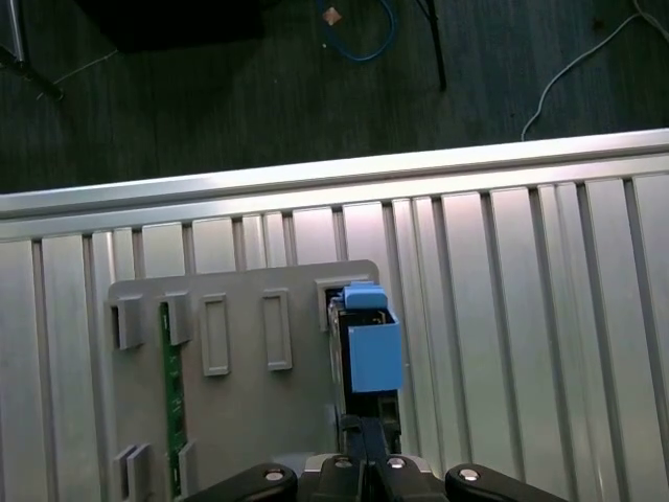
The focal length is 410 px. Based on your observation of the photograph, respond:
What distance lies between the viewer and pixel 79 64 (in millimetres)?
1155

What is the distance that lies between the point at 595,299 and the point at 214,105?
1091 mm

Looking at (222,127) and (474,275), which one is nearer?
(474,275)

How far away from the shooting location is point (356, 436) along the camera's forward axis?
0.451ft

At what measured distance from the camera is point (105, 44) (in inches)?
45.56

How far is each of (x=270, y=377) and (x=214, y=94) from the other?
1.05m

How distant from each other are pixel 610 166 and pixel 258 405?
0.33m

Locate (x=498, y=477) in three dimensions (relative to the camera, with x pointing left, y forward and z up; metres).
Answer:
(-0.041, 0.104, -0.056)

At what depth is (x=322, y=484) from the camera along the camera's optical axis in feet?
0.32

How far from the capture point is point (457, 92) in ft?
3.86

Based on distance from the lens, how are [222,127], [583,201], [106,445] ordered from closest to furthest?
[106,445], [583,201], [222,127]

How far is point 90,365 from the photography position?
308 mm

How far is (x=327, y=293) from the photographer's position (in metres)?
0.30

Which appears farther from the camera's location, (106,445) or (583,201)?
(583,201)

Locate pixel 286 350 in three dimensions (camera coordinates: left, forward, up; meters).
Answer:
(0.035, 0.298, -0.069)

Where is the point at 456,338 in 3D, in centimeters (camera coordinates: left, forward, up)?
(-9.3, 31.8, -6.4)

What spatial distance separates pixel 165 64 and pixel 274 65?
30.7 centimetres

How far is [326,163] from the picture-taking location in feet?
1.06

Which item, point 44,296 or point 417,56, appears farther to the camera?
point 417,56

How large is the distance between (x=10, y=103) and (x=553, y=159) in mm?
1404

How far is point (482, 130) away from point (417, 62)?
0.27 m

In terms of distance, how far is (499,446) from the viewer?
312 mm

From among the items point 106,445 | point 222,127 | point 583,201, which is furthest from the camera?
point 222,127
